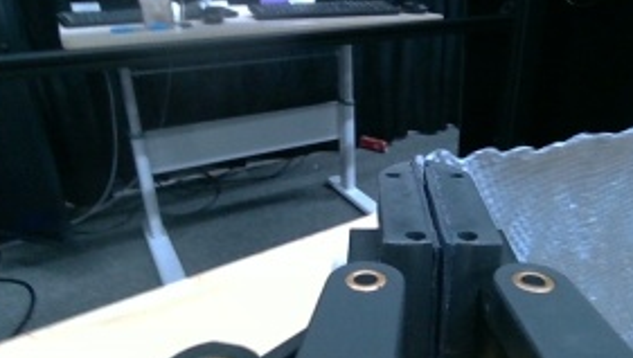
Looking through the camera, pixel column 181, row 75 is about 6.2ft away.
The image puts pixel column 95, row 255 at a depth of 5.5ft.
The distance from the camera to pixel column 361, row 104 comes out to 7.7ft.
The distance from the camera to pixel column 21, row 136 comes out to 4.5ft.
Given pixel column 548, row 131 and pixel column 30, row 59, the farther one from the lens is pixel column 548, row 131.
